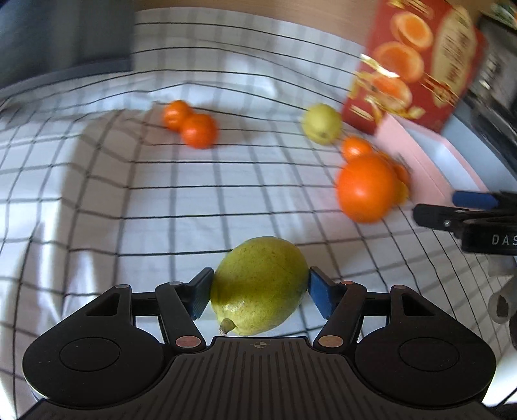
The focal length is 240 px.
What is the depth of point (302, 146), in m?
0.332
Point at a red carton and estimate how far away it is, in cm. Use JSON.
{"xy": [420, 60], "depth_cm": 29.1}
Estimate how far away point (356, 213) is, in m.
0.227
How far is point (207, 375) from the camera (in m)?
0.047
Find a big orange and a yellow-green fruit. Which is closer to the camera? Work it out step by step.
Big orange: pixel (367, 185), depth ≈ 21.3 cm
Yellow-green fruit: pixel (259, 285), depth ≈ 11.4 cm
Depths: 11.4 < 21.3
Answer: yellow-green fruit
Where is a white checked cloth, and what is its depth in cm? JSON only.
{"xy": [105, 199], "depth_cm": 19.4}
